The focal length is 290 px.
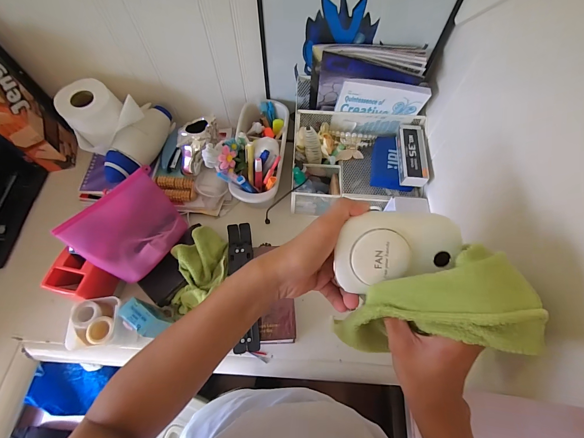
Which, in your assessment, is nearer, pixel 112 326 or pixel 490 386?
pixel 490 386

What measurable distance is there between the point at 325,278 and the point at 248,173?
35.8cm

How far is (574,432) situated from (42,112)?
1.429 metres

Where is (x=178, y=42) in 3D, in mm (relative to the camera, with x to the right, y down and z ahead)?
(-222, -344, 563)

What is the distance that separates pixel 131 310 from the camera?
1.502ft

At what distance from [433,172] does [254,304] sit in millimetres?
410

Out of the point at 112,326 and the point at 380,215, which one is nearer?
the point at 380,215

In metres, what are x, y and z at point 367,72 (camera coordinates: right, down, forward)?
(0.133, -0.257, 0.508)

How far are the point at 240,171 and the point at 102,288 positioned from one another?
13.02 inches

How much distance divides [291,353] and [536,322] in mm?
402

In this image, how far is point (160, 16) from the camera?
1.704 ft

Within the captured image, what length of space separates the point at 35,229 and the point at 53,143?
19.6 centimetres

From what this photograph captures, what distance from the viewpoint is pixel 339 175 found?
59.6 cm

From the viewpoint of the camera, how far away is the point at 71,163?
688mm

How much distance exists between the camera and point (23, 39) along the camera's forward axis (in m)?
0.567

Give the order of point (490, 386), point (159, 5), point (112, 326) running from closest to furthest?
point (490, 386), point (112, 326), point (159, 5)

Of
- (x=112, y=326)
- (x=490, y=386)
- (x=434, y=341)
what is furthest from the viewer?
(x=112, y=326)

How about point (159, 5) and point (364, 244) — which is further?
point (159, 5)

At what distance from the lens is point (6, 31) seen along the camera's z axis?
54.6 centimetres

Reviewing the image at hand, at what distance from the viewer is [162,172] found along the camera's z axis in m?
0.635

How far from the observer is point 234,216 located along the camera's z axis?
64.8cm

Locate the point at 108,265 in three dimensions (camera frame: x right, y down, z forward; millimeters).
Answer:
(-307, 78, 482)

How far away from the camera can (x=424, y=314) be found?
0.232 metres
